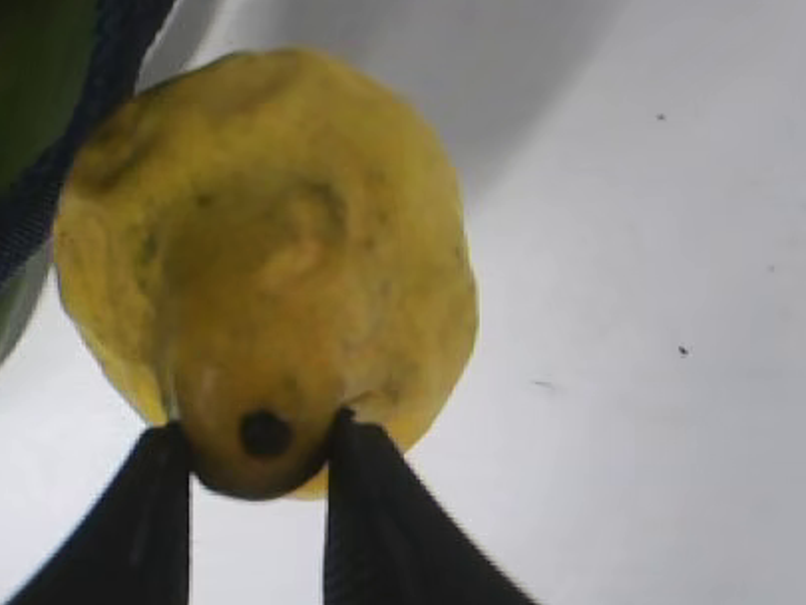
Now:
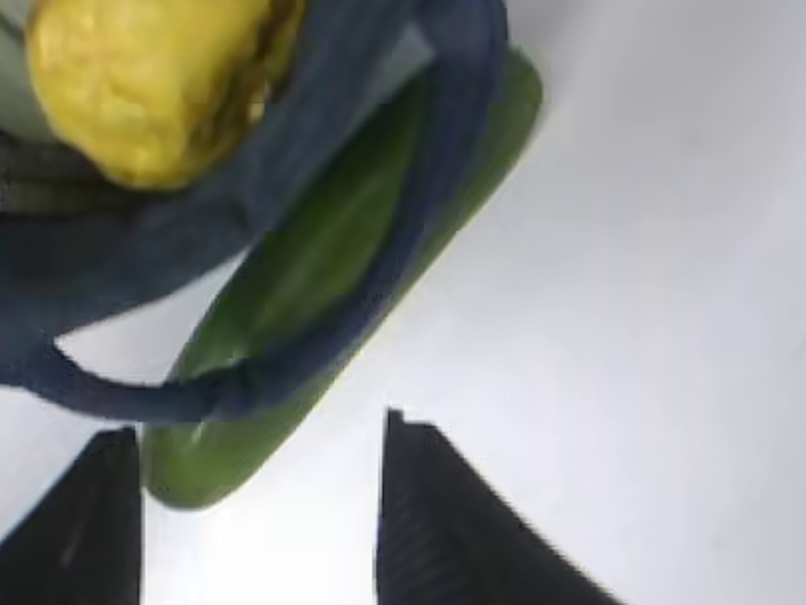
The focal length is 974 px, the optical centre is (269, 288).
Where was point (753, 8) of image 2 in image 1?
out of view
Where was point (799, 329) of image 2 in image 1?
[648, 90]
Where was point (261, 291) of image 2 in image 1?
out of view
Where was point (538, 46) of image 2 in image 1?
out of view
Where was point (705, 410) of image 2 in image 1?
[531, 208]
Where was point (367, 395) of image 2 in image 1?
hidden
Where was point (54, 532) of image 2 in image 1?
on the gripper
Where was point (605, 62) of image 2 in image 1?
out of view
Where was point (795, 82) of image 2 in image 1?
out of view
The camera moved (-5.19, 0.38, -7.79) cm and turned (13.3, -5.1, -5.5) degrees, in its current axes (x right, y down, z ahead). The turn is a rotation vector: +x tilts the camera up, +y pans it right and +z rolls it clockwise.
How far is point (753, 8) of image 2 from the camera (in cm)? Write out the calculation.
Match in image 1: out of view, so can't triangulate
Depth by eye: about 29.9 cm
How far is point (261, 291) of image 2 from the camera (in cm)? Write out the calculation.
Match in image 1: out of view, so can't triangulate
Depth by eye: about 28.1 cm
